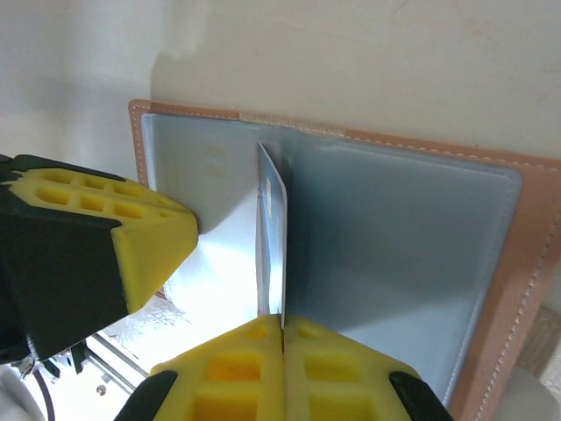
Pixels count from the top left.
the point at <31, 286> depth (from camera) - 11 cm
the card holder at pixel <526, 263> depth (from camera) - 9 cm
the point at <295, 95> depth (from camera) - 11 cm
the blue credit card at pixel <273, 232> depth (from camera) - 11 cm
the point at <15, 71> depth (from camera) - 21 cm
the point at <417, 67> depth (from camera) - 9 cm
